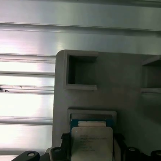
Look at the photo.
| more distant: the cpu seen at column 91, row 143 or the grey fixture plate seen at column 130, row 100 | the grey fixture plate |
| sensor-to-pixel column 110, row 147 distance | 0.138 m |
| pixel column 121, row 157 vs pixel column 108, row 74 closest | pixel column 121, row 157 |
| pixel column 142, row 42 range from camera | 0.183 m |
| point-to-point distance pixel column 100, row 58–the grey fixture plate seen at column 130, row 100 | 0.063 m |
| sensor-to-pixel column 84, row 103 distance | 0.175 m |
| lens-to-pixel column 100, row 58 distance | 0.177 m |
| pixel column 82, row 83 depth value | 0.176 m |
